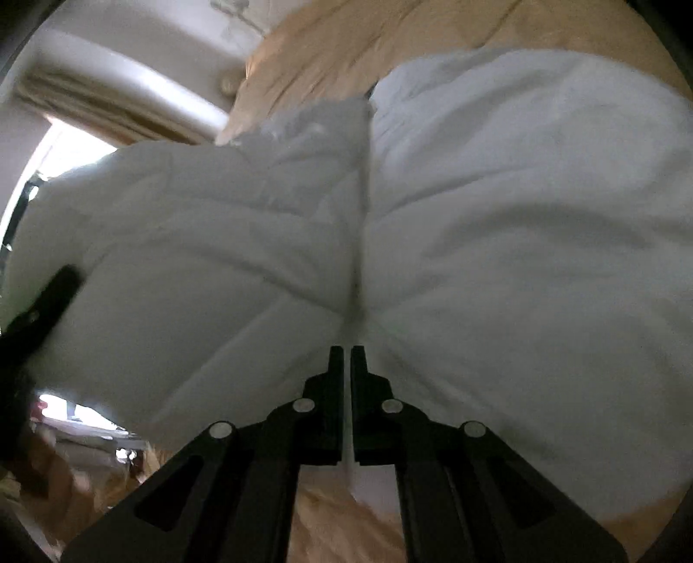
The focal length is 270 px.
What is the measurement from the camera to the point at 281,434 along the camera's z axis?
6.6 cm

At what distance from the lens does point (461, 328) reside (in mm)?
105

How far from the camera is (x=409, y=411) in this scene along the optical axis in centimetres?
7.6

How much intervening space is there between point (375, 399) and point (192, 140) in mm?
1648

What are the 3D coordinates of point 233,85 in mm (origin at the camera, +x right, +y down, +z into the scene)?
(-617, -1132, 1087)

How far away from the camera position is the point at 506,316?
0.092m

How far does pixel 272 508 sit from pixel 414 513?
0.031 metres

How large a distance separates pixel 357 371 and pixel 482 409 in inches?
2.23

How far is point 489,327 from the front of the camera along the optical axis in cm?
9.7

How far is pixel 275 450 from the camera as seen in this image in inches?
2.38

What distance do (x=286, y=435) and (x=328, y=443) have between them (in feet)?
0.042

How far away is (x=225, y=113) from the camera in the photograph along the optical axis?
1183 millimetres

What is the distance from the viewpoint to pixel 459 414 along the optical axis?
0.100 m

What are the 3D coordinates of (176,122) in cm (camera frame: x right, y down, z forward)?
(-95.5, -95.1, 109.2)

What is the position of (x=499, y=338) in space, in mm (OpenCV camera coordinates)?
(63, 20, 94)

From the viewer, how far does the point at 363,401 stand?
8.2cm
